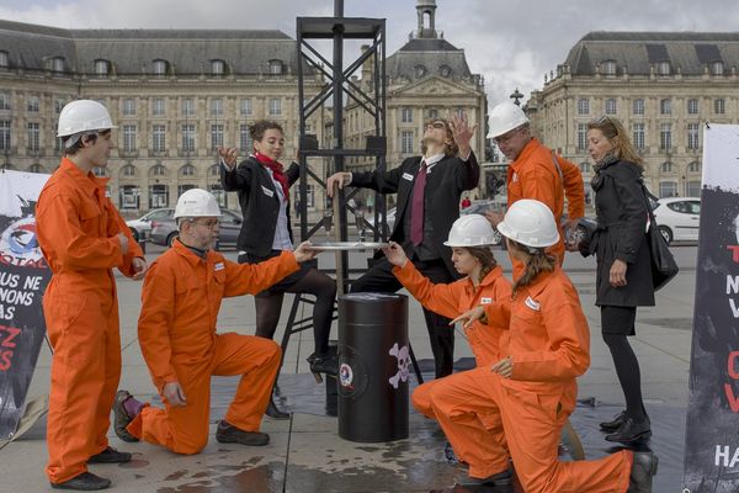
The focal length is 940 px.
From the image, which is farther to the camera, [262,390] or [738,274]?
[262,390]

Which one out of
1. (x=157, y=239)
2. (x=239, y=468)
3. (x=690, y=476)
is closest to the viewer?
(x=690, y=476)

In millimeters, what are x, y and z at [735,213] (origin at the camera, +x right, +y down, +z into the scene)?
(1622, -144, 4152)

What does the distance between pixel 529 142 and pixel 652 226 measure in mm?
849

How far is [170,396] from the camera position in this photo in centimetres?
481

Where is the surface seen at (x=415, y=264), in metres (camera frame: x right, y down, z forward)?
(0.29, 0.11, 5.84)

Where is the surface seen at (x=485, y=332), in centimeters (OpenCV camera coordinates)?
(60, 44, 486)

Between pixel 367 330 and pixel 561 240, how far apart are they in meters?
1.21

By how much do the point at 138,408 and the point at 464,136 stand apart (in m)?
2.43

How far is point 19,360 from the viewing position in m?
5.49

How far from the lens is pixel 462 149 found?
538cm

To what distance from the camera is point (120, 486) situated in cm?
455

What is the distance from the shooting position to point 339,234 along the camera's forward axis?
5887 mm

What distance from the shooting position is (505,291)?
4.75m

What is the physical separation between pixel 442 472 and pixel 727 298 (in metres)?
1.61

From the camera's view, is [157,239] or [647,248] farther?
[157,239]

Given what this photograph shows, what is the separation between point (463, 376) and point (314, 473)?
2.98 feet

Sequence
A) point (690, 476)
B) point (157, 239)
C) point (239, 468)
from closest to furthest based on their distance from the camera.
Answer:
point (690, 476)
point (239, 468)
point (157, 239)

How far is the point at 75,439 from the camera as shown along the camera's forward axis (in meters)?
4.48

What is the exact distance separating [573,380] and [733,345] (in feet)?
2.31

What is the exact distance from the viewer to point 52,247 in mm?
4457

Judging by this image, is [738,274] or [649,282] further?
[649,282]

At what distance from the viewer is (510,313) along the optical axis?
4.57 m
